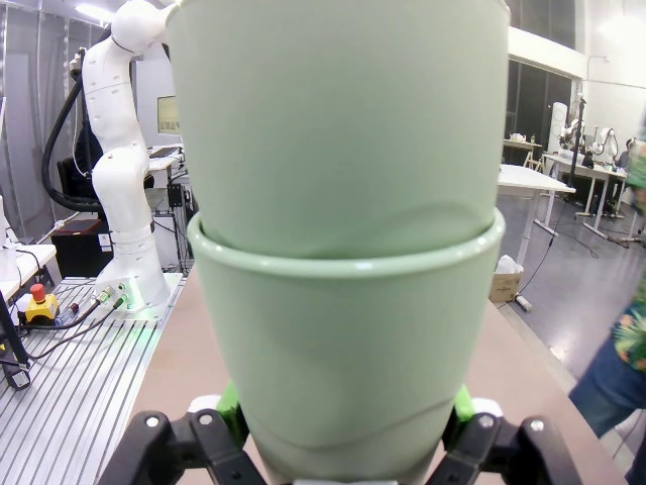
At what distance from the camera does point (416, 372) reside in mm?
70

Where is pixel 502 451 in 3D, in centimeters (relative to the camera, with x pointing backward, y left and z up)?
(-7.9, -4.9, -5.4)

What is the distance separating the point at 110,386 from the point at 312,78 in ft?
2.435

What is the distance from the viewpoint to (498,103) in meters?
0.056

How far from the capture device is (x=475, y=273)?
6.4 cm

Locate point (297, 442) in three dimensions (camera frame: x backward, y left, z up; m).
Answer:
(-0.082, 0.006, -0.047)

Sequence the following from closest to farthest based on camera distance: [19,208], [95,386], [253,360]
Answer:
[253,360] < [95,386] < [19,208]

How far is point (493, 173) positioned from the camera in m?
0.062

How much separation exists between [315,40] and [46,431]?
2.417ft

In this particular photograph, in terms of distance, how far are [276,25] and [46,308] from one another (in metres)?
0.981

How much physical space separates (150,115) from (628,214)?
25.091 feet

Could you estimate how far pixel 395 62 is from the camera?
0.153ft

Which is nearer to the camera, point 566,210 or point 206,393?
point 206,393

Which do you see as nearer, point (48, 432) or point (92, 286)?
point (48, 432)

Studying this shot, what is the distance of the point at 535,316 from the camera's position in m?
2.118

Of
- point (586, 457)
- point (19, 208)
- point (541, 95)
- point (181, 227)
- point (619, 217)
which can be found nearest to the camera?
point (586, 457)

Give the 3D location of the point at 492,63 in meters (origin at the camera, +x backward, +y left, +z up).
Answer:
(-0.052, -0.029, 0.033)

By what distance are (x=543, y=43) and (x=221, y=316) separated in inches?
284.01

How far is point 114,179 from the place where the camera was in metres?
0.672

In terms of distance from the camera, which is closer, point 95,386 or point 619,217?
point 95,386

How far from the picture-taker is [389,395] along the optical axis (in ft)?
0.233

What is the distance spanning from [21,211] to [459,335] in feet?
14.601

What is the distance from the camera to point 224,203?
62 millimetres
